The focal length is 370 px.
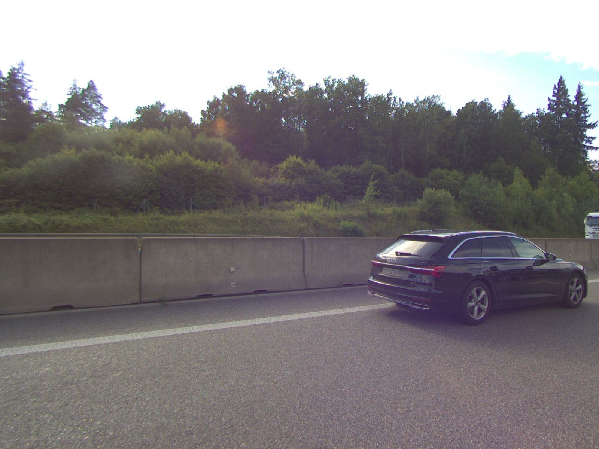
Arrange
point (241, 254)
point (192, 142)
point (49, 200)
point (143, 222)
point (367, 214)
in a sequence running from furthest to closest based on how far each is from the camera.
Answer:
1. point (192, 142)
2. point (367, 214)
3. point (49, 200)
4. point (143, 222)
5. point (241, 254)

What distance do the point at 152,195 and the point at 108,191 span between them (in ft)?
11.4

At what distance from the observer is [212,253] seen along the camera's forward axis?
7.81m

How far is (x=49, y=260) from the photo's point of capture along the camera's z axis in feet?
21.4

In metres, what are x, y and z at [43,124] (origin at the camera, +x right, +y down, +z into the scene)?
(-32.15, -12.14, 48.76)

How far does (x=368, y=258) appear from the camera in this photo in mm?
6053

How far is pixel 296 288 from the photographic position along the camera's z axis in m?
8.49

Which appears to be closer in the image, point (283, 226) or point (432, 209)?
point (283, 226)

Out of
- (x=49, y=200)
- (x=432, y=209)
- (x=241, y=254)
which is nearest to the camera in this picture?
(x=241, y=254)

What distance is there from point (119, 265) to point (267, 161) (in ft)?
212

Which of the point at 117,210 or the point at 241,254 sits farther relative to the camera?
the point at 117,210

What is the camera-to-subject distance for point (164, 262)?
24.2 feet

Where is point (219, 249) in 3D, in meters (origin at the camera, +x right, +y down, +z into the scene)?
(-1.66, 0.51, 7.86)

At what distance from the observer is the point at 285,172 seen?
4811cm

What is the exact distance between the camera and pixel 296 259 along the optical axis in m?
8.74

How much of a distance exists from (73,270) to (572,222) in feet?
217

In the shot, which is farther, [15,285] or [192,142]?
[192,142]

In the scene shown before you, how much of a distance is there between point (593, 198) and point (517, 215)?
25387 millimetres

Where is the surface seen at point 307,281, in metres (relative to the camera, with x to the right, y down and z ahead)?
(0.19, 1.30, 8.68)

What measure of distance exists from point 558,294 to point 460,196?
46.3 m

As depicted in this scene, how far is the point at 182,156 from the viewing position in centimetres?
3728

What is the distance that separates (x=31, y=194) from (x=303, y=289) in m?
30.4

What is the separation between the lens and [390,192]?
50.2 meters
